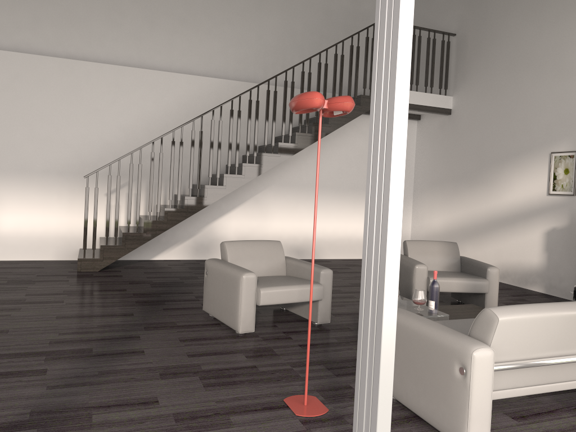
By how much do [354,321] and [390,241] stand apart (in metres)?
3.37

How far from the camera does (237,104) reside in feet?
27.4

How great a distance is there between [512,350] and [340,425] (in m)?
0.99

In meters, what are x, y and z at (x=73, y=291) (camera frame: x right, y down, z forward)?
(-2.35, 1.04, 5.47)

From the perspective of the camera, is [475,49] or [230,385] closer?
[230,385]

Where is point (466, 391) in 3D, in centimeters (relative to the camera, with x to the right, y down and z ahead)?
(87, 95, 242)

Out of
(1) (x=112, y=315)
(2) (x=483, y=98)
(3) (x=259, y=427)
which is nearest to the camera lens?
(3) (x=259, y=427)

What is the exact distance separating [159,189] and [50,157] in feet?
5.94

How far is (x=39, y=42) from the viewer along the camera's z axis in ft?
26.7

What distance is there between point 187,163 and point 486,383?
6.40 meters

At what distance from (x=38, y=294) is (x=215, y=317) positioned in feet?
6.84

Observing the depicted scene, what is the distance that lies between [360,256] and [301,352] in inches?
221

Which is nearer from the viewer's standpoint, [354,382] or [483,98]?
[354,382]

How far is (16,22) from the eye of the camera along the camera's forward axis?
801cm

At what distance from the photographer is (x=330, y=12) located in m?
10.0

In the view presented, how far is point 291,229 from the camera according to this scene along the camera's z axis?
28.8 ft

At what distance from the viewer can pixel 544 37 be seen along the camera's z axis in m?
6.97

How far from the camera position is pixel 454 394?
2489mm

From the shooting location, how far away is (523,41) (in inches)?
288

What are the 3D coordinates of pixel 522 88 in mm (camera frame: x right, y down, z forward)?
(3431, -1583, 7299)

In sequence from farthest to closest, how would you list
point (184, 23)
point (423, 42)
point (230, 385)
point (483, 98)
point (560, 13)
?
point (423, 42) → point (184, 23) → point (483, 98) → point (560, 13) → point (230, 385)

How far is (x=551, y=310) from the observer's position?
8.52 feet

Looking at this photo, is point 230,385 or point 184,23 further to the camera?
point 184,23
